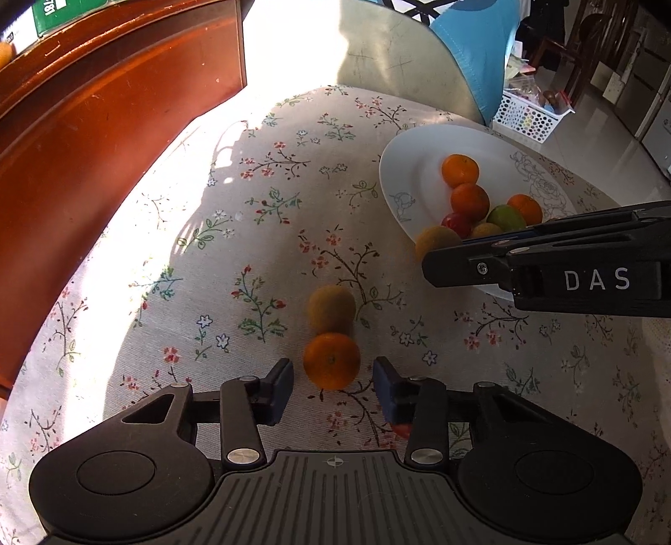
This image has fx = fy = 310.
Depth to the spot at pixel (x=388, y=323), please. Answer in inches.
7.4 inches
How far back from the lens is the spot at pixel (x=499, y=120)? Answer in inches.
38.8 inches
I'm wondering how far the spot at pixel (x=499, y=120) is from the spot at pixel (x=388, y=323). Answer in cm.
122.2 centimeters
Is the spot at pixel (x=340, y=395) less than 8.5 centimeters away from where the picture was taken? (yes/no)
No
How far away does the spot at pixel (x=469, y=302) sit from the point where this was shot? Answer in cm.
19.7 centimeters
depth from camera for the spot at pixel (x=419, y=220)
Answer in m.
0.214 meters
